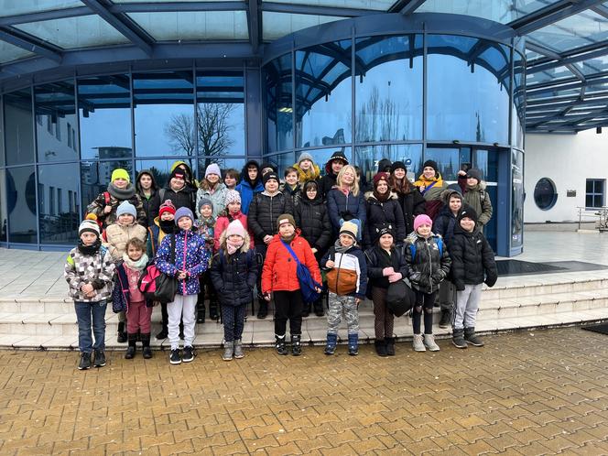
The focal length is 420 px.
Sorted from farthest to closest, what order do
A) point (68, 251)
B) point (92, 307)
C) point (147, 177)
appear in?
point (68, 251), point (147, 177), point (92, 307)

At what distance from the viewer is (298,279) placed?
4863mm

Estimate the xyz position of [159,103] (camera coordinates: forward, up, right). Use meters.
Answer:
(11.05, 3.24, -3.76)

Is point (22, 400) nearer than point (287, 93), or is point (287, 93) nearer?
point (22, 400)

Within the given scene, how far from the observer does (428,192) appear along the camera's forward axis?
19.9 ft

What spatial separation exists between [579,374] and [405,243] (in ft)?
7.21

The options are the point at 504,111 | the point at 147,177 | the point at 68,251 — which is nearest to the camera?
the point at 147,177

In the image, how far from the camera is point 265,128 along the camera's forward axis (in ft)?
35.5

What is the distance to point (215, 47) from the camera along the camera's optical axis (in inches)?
411

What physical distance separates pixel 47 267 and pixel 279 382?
7130 mm

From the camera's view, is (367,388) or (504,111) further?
(504,111)

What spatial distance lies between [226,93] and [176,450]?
9.48 meters

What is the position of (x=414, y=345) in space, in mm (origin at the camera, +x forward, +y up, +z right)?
(5016, -1393, 1307)

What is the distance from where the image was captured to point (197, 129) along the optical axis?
1097 centimetres

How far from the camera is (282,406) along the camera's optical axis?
362 cm

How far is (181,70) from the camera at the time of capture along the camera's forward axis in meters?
10.9

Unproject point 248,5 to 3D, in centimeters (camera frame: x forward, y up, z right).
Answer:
(822, 431, -107)

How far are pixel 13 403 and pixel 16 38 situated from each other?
8.83m

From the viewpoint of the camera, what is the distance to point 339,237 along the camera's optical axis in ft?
16.5

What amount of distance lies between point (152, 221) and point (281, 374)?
2.60 m

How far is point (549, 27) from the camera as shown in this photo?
955 centimetres

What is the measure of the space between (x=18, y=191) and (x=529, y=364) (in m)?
13.7

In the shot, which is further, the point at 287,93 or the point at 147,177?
the point at 287,93
